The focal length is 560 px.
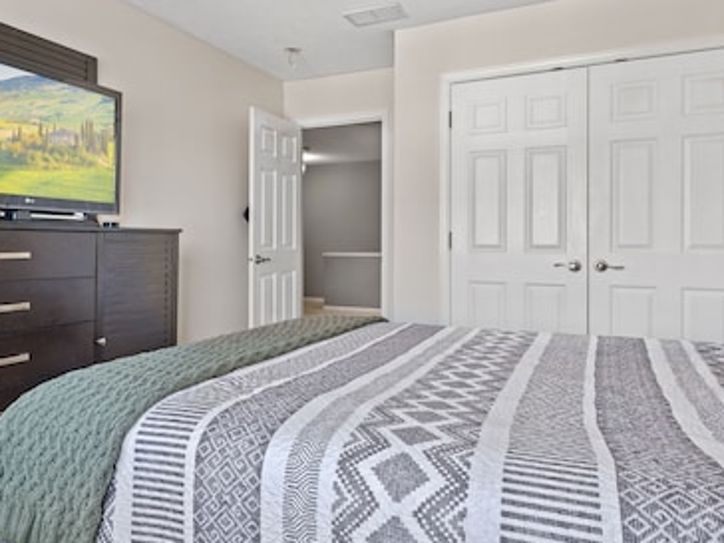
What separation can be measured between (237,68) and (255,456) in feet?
12.8

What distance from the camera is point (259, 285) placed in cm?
416

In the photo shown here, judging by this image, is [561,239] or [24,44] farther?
[561,239]

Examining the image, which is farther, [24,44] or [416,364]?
[24,44]

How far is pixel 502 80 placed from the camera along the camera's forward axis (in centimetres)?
355

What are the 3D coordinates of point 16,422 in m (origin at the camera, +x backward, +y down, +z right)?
(-1.16, 0.32, -0.74)

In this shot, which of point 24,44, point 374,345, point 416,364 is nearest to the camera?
point 416,364

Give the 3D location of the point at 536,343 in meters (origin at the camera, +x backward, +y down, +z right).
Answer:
(-1.99, 0.24, 0.59)

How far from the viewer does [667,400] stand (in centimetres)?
126

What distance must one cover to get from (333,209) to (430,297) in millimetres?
4940

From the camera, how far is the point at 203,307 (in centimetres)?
397

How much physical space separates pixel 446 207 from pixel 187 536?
9.73 ft

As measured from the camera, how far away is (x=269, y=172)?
4.22 m

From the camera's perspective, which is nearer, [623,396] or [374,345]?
[623,396]

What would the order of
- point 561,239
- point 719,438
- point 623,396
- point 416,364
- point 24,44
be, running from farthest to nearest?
point 561,239
point 24,44
point 416,364
point 623,396
point 719,438

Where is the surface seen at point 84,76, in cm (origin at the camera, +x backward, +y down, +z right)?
(-293, -107, -152)

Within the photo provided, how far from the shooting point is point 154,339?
2879mm

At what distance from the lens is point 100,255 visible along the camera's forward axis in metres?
2.50

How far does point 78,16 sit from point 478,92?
240 centimetres

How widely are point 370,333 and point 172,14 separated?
255 cm

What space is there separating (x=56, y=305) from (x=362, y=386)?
5.33ft

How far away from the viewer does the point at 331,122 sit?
483 cm

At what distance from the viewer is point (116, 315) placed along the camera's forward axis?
2.60 m
